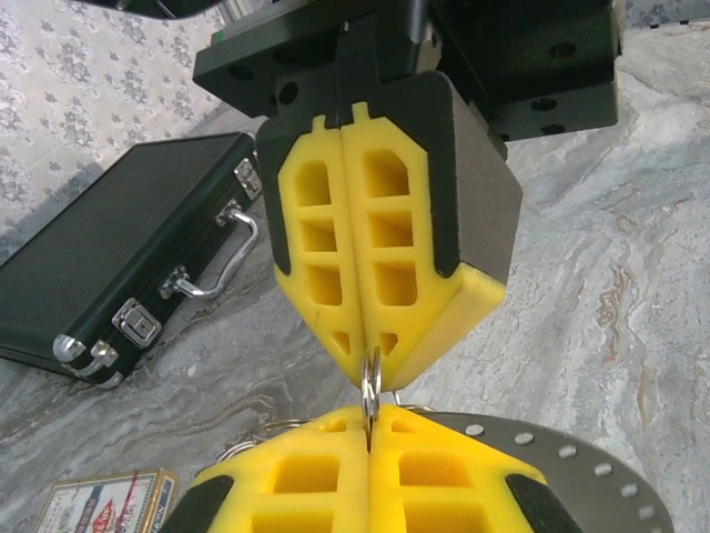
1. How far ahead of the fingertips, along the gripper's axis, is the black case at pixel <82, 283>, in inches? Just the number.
10.0
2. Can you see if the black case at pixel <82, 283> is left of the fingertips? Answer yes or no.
Yes
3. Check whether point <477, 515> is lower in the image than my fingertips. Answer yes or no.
Yes
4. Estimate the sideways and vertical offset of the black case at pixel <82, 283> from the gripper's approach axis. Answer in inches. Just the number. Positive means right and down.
(-9.5, 3.9)
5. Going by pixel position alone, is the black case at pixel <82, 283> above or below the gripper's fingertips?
Above
